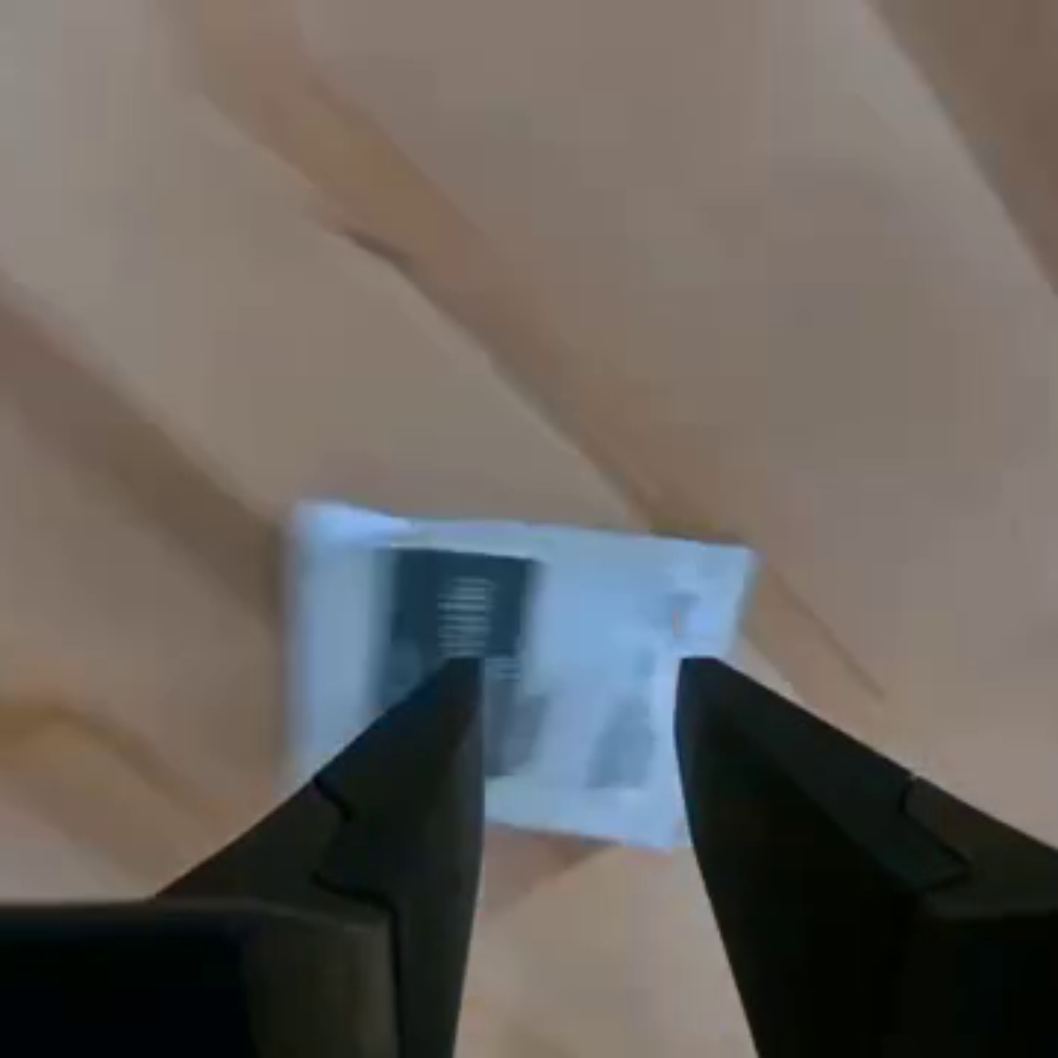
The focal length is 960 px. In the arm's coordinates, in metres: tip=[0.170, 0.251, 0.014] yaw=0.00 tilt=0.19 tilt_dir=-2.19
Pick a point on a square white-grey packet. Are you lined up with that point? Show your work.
Square white-grey packet: pixel (580, 606)
Spot straight below the gripper: (601, 576)
Offset right in the picture ≈ -0.002 m
Offset up in the picture ≈ -0.005 m
Picture right, in the arm's axes = (cos(yaw), sin(yaw)) = (cos(0.00), sin(0.00)) = (1.000, 0.000)
Picture up, in the arm's axes = (-sin(yaw), cos(yaw)) = (0.000, 1.000)
Move = offset right × picture right + offset up × picture up = -0.002 × (1.000, 0.000) + (-0.005) × (0.000, 1.000) = (-0.002, -0.005) m
New position = tip + move = (0.170, 0.251) + (-0.002, -0.005) = (0.168, 0.246) m
Length of the move = √((-0.002)² + (-0.005)²) = 0.005 m
Lined up (within 0.02 m)? 0.005 < 0.02, so yes
